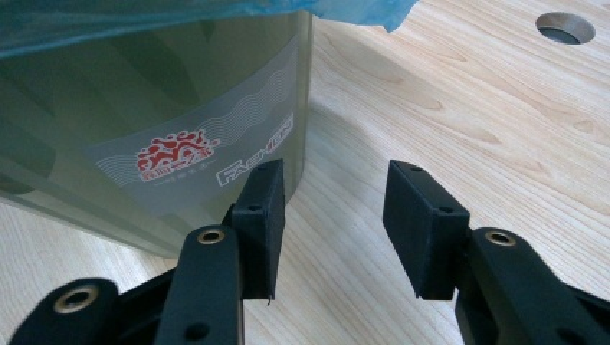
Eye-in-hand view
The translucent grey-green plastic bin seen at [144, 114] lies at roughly 10.0 centimetres from the camera.
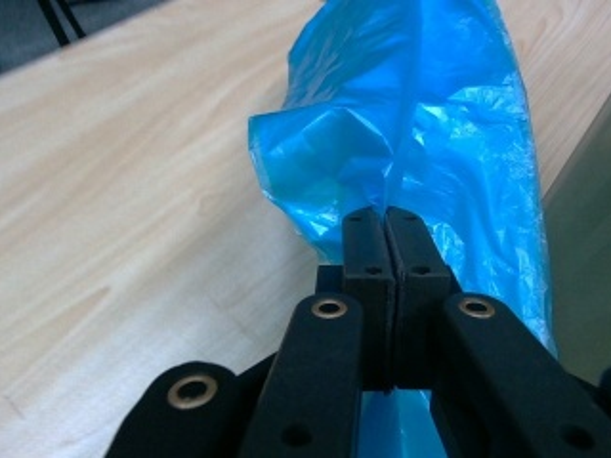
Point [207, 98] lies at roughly 31.0 centimetres from the camera.
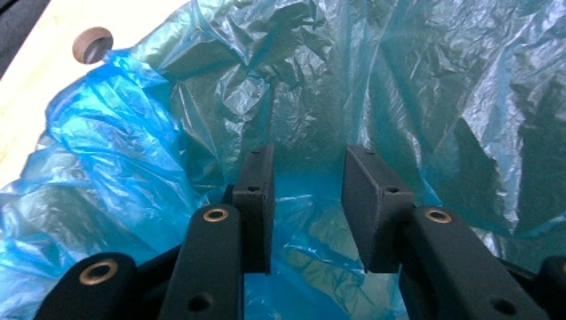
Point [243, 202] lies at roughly 7.6 centimetres from the camera.
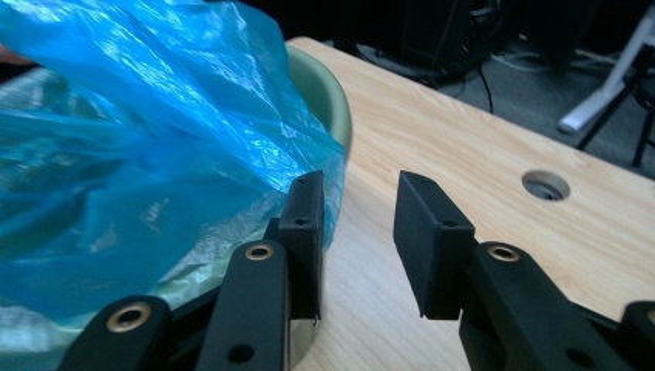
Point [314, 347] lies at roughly 27.6 centimetres from the camera.
